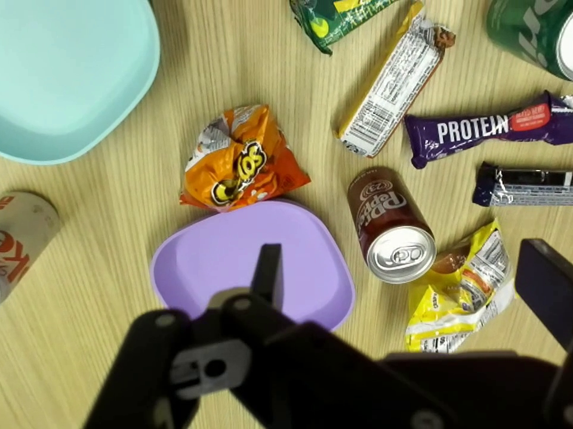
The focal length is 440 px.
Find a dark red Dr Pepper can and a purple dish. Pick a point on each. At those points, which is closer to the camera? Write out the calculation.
Dark red Dr Pepper can: pixel (388, 218), depth ≈ 33.3 cm
Purple dish: pixel (225, 247), depth ≈ 44.5 cm
Comparison: 33.3 < 44.5
Closer: dark red Dr Pepper can
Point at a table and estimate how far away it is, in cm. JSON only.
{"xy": [111, 196], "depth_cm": 41.2}
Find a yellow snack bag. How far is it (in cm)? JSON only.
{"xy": [464, 291], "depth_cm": 43.6}
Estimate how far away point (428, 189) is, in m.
0.423
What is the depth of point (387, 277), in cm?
34.3
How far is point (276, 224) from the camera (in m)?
0.434
